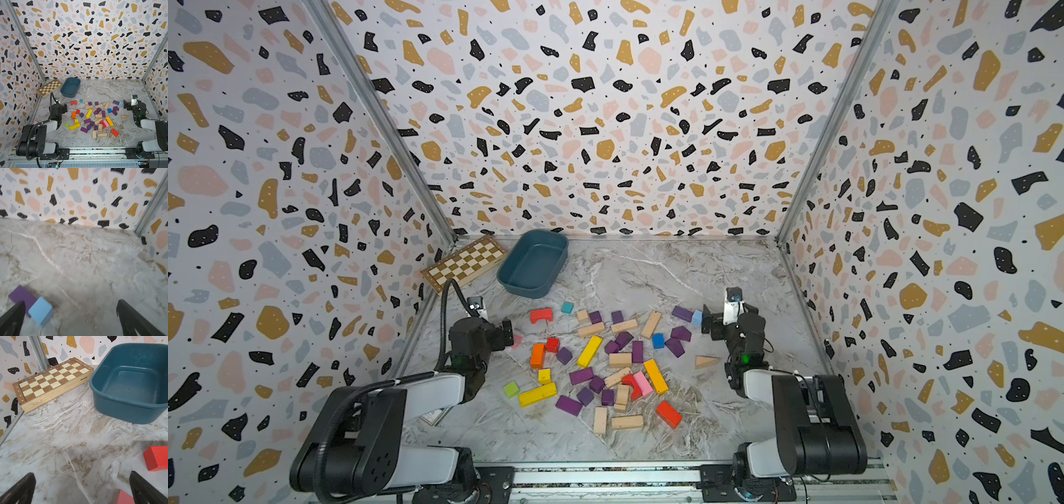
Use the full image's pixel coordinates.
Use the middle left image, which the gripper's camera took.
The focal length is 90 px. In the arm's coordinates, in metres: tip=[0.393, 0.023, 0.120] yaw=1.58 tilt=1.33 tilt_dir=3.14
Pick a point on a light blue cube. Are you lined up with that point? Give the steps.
Light blue cube: pixel (41, 309)
Where the gripper would land, going straight down: (68, 332)
Error right in the picture ≈ -0.049 m
Error up in the picture ≈ 0.021 m
Picture right, in the arm's axes = (cos(yaw), sin(yaw)) = (cos(1.58), sin(1.58)) = (-0.009, 1.000)
Picture up, in the arm's axes = (-sin(yaw), cos(yaw)) = (-1.000, -0.009)
Move = error right × picture right + error up × picture up = -0.049 × (-0.009, 1.000) + 0.021 × (-1.000, -0.009) = (-0.021, -0.049) m
Goal = tip + move = (0.393, 0.023) + (-0.021, -0.049) = (0.372, -0.026) m
Length of the move = √((-0.021)² + (-0.049)²) = 0.053 m
Lined up (within 0.02 m)? 0.053 ≥ 0.02, so no
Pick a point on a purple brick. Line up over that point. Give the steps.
Purple brick: pixel (20, 294)
Where the gripper would land, going straight down: (68, 332)
Error right in the picture ≈ -0.100 m
Error up in the picture ≈ 0.052 m
Picture right, in the arm's axes = (cos(yaw), sin(yaw)) = (cos(1.58), sin(1.58)) = (-0.009, 1.000)
Picture up, in the arm's axes = (-sin(yaw), cos(yaw)) = (-1.000, -0.009)
Move = error right × picture right + error up × picture up = -0.100 × (-0.009, 1.000) + 0.052 × (-1.000, -0.009) = (-0.051, -0.100) m
Goal = tip + move = (0.393, 0.023) + (-0.051, -0.100) = (0.342, -0.077) m
Length of the move = √((-0.051)² + (-0.100)²) = 0.112 m
Lined up already (within 0.02 m)? 0.112 ≥ 0.02, so no
